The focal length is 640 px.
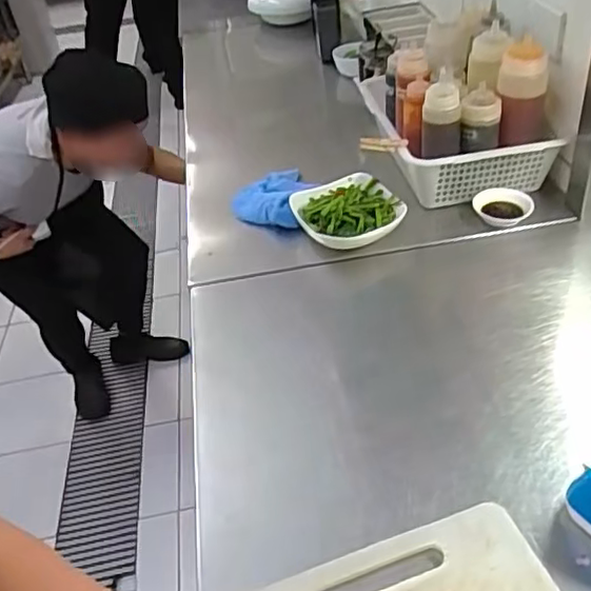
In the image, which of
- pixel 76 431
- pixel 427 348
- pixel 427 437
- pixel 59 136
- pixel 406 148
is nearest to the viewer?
pixel 427 437

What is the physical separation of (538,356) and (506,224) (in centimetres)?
26.7

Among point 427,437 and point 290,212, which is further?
point 290,212

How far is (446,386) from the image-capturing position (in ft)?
2.372

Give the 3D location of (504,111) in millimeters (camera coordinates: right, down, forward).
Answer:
(314, -278, 946)

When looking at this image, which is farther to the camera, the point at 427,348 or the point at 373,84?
the point at 373,84

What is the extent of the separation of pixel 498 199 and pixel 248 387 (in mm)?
499

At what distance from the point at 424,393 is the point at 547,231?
0.366 meters

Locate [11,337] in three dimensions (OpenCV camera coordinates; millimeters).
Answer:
(-934, 139, 2160)

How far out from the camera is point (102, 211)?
5.832 ft

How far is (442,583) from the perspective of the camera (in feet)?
1.745

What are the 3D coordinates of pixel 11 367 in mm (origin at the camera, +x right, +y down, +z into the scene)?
(-908, 229, 2100)

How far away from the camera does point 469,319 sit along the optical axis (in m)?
0.790

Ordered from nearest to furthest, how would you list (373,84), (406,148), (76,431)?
(406,148) → (373,84) → (76,431)

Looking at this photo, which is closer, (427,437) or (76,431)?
(427,437)

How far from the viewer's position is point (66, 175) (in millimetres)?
1432

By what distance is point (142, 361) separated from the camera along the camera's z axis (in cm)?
205.3

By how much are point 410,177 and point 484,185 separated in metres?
0.119

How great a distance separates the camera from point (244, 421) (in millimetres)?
715

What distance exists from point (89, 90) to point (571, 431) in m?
1.097

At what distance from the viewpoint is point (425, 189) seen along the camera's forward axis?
95.6cm

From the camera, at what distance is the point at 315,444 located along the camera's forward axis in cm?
68.8

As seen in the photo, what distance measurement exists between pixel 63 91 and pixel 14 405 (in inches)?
43.99
